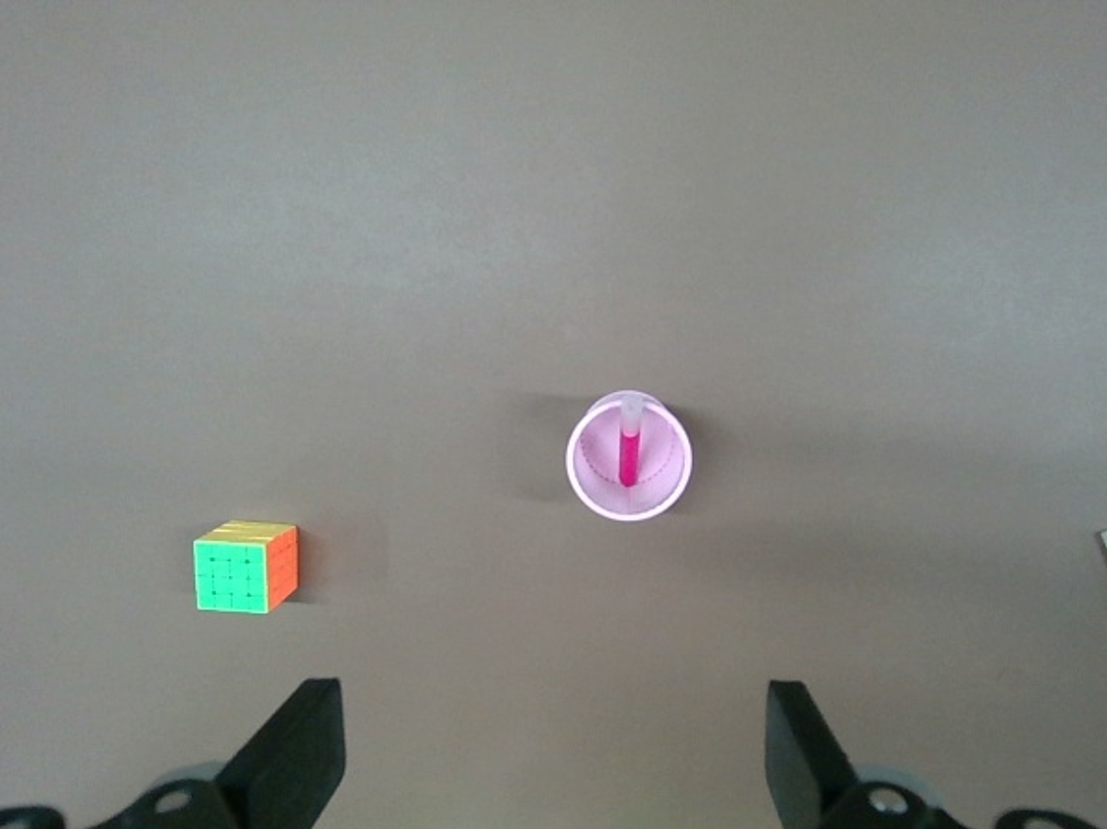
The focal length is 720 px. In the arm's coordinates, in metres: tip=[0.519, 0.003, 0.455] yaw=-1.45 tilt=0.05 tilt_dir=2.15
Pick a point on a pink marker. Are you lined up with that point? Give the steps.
Pink marker: at (629, 407)
Spot straight below the gripper: (612, 468)
Gap right in the picture ~ 0.017 m
Gap up in the picture ~ 0.055 m
Picture right, in the arm's axes = (cos(yaw), sin(yaw)) = (cos(-1.45), sin(-1.45)) = (0.121, -0.993)
Picture up, in the arm's axes = (-sin(yaw), cos(yaw)) = (0.993, 0.121)
Move = gap right * picture right + gap up * picture up = 0.017 * (0.121, -0.993) + 0.055 * (0.993, 0.121) = (0.057, -0.010) m
Goal = tip + move = (0.519, 0.003) + (0.057, -0.010) = (0.576, -0.007) m
Length of the move = sqrt(0.057**2 + (-0.010)**2) = 0.058 m
Lined up (within 0.02 m)? 0.058 >= 0.02, so no
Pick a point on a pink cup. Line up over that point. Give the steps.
Pink cup: at (598, 487)
Spot straight below the gripper: (612, 468)
Gap right in the picture ~ -0.010 m
Gap up in the picture ~ -0.010 m
Picture right, in the arm's axes = (cos(yaw), sin(yaw)) = (cos(-1.45), sin(-1.45)) = (0.121, -0.993)
Picture up, in the arm's axes = (-sin(yaw), cos(yaw)) = (0.993, 0.121)
Move = gap right * picture right + gap up * picture up = -0.010 * (0.121, -0.993) + (-0.010) * (0.993, 0.121) = (-0.011, 0.009) m
Goal = tip + move = (0.519, 0.003) + (-0.011, 0.009) = (0.508, 0.012) m
Length of the move = sqrt((-0.011)**2 + 0.009**2) = 0.014 m
Lined up before the move (within 0.02 m)? 0.014 < 0.02, so yes
